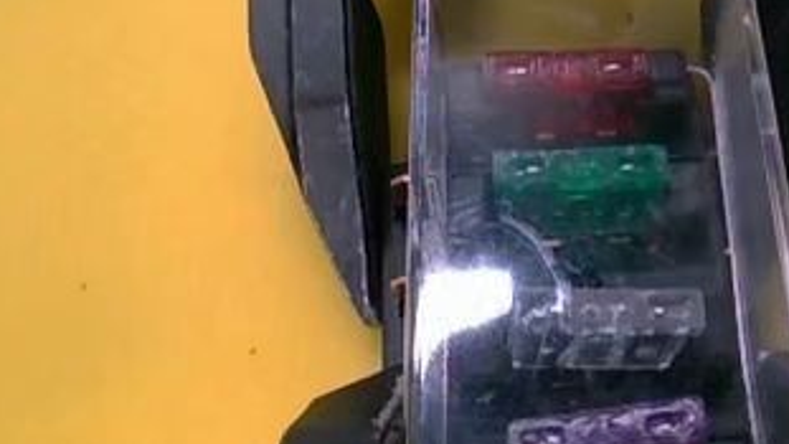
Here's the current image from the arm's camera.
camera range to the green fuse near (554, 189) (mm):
106
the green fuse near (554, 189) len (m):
0.019
